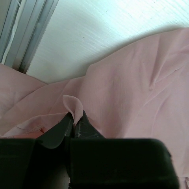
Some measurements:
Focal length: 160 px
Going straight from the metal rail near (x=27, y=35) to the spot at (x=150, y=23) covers 6.6 in.
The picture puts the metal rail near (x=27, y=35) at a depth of 8.5 in.
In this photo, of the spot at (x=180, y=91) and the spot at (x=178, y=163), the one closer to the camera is the spot at (x=180, y=91).
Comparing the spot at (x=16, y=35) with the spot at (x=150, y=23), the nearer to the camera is the spot at (x=150, y=23).
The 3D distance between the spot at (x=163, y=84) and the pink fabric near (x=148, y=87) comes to 1.1 in.
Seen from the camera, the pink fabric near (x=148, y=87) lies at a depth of 8.3 in.
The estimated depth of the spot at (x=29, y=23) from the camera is 8.1 in.
